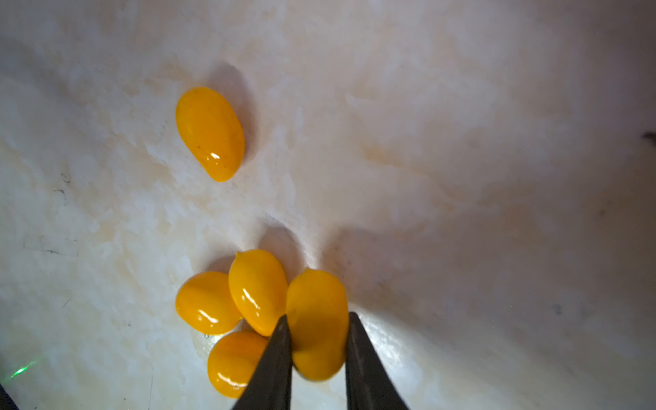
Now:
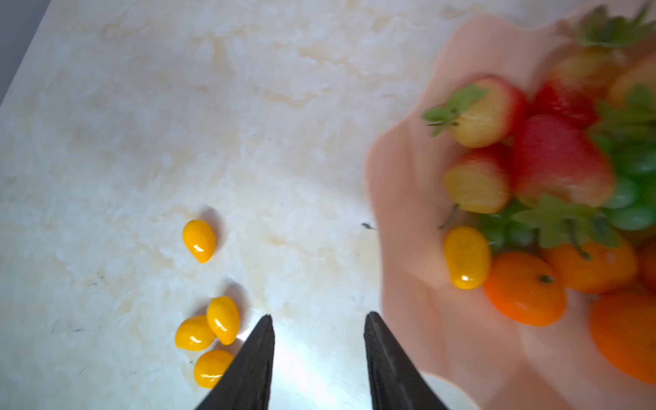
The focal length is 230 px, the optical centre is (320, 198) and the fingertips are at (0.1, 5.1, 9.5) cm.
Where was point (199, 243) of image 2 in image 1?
[214, 143]
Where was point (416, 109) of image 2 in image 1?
out of view
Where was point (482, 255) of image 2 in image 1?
out of view
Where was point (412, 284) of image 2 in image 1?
out of view
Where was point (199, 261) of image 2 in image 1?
[213, 177]
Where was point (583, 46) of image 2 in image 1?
out of view
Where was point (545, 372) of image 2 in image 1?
out of view
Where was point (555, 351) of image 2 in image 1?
out of view
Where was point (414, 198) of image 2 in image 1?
out of view
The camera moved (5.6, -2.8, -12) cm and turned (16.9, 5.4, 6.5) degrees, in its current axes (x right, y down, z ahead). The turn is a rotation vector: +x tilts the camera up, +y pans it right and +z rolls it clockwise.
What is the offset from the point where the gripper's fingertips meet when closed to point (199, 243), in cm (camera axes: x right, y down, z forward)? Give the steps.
Match in image 1: (214, 143)
Lens distortion: small, but non-square pixels can throw off triangulation
Estimated depth ≈ 21.4 cm
Right of the camera ≈ -11.2 cm
Down from the camera ≈ 3.9 cm
From the fingertips = (right, down, depth) - fingertips = (-11.2, 3.9, 21.4) - (0.1, 5.1, 9.5) = (-11.3, -1.2, 11.9) cm
Between the fingers? no
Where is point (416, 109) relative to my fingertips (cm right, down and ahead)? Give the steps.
Match in image 1: out of view, so can't triangulate
Estimated depth ≈ 15.8 cm
Right of the camera ≈ 6.6 cm
Down from the camera ≈ -5.7 cm
From the fingertips = (right, down, depth) - fingertips = (6.6, -5.7, 15.8) - (0.1, 5.1, 9.5) = (6.5, -10.8, 6.3) cm
Between the fingers? no
